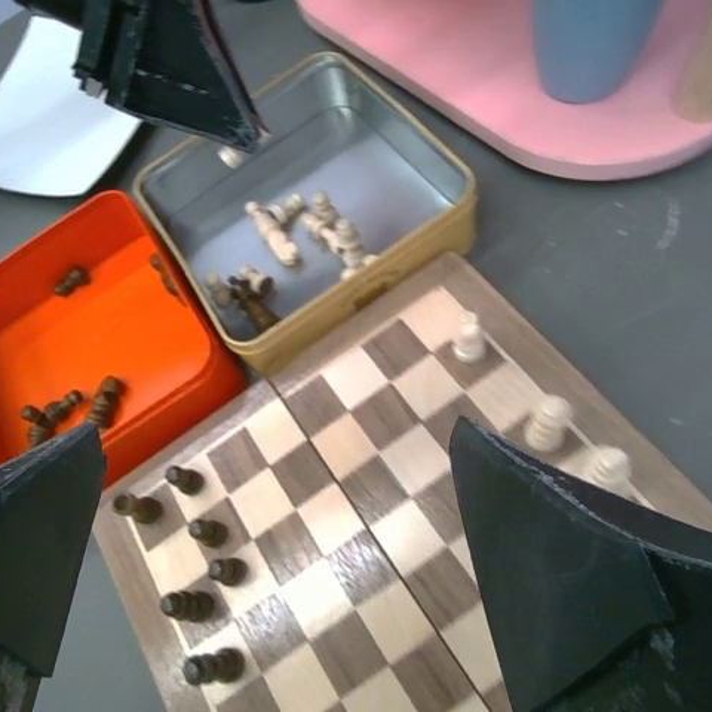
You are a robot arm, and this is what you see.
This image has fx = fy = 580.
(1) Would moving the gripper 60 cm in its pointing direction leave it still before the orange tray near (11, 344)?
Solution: no
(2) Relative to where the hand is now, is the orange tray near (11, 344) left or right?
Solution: left
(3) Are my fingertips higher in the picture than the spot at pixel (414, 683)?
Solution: yes
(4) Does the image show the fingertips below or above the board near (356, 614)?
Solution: above
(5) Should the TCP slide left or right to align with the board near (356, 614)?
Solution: right
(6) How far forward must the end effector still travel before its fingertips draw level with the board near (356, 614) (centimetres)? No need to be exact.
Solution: 1
